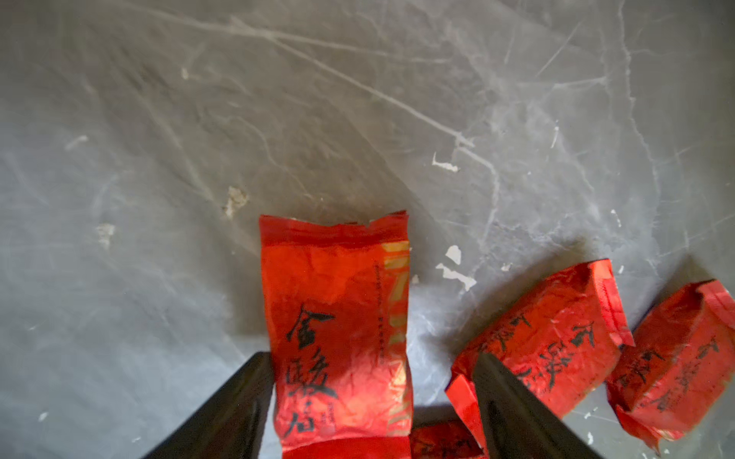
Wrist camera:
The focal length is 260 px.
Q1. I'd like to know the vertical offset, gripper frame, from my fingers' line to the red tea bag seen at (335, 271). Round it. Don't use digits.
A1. Three centimetres up.

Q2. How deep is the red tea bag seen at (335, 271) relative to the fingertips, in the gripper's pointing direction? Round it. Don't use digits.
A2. One centimetre.

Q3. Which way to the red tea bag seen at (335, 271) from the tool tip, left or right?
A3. Left.

